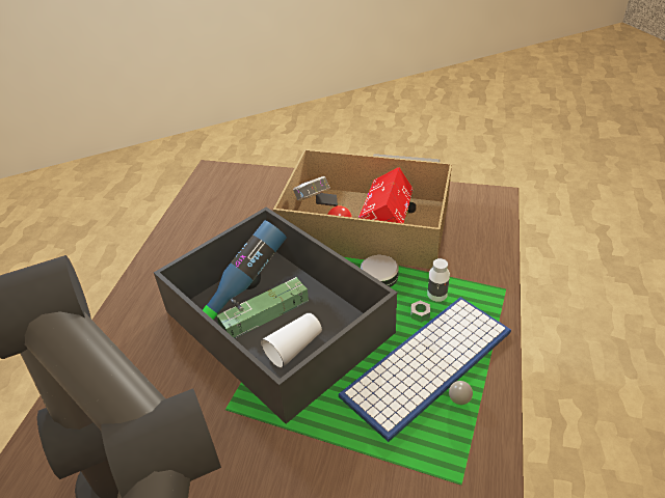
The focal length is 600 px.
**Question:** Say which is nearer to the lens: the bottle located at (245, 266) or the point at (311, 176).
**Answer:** the bottle located at (245, 266)

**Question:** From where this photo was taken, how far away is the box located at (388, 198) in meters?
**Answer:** 1.37 meters

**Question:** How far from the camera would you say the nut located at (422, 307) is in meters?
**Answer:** 1.28 meters

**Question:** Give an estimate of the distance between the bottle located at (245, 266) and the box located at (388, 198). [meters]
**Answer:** 0.36 meters

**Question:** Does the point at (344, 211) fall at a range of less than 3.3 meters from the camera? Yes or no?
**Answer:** yes

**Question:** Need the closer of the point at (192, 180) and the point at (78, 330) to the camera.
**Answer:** the point at (78, 330)

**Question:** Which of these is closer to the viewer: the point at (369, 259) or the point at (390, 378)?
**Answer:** the point at (390, 378)

